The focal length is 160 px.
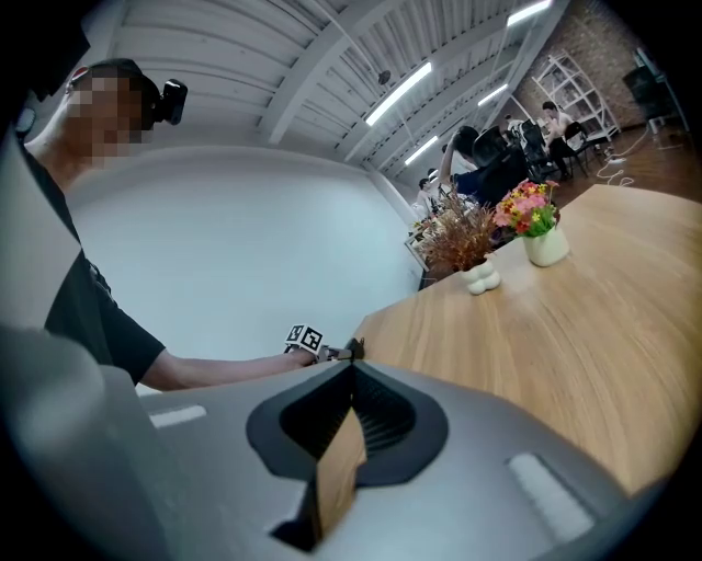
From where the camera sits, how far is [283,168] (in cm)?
170.6

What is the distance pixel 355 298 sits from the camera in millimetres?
1483

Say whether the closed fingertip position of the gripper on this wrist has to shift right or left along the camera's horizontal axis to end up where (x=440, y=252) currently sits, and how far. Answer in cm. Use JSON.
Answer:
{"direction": "right", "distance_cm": 22.5}

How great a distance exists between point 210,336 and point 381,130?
15.733 feet

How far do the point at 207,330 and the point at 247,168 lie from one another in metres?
1.534

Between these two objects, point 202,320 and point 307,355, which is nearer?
point 307,355

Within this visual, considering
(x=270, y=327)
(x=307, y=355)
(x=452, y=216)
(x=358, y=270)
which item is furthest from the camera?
(x=358, y=270)

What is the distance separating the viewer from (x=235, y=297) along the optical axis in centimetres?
82.2

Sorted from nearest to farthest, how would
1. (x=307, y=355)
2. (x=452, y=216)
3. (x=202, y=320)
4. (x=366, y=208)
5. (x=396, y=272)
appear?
(x=452, y=216) < (x=307, y=355) < (x=202, y=320) < (x=396, y=272) < (x=366, y=208)

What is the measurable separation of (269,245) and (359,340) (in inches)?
36.37

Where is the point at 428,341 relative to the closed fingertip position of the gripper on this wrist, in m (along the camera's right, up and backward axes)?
(0.206, -0.113, -0.292)

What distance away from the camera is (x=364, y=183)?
3508 mm

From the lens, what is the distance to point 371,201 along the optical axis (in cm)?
313.1

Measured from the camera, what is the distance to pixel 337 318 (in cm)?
124.4

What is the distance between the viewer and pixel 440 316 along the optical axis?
17.68 inches

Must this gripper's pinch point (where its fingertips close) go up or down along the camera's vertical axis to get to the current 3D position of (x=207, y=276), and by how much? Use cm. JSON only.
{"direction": "up", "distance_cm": 6.2}

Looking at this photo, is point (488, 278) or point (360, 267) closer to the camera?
point (488, 278)

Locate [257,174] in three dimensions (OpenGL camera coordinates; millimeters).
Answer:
(-950, 1034, -1363)

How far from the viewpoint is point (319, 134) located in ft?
7.298

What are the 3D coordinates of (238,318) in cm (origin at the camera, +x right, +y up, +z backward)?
(-62.0, -21.8, -78.6)

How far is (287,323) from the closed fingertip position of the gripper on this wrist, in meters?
0.975

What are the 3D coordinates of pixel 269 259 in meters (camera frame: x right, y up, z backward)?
(-0.583, 0.134, -1.086)

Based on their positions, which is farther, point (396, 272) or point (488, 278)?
point (396, 272)

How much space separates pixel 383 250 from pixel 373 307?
41.74 inches

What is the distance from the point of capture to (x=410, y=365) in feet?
1.212

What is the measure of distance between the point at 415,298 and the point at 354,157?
4.356 metres

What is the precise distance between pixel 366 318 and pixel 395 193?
4.194m
